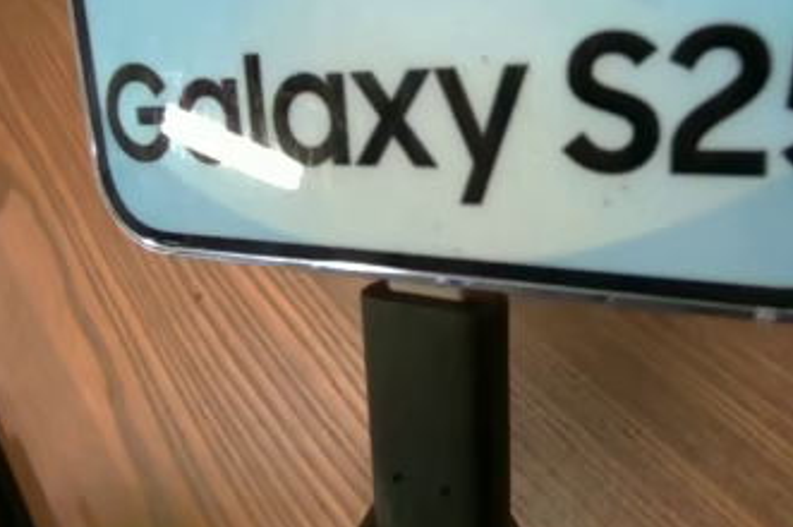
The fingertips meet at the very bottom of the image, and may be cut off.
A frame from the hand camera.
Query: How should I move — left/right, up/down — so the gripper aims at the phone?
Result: Right: 7 mm; up: 61 mm.
